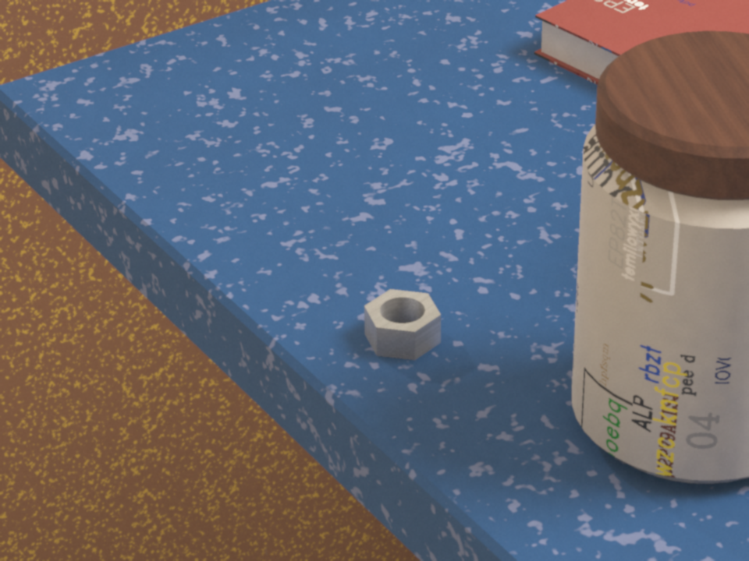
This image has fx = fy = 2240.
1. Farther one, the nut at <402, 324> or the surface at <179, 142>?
the surface at <179, 142>
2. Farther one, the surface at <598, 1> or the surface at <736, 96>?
the surface at <598, 1>
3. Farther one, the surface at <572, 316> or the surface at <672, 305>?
the surface at <572, 316>
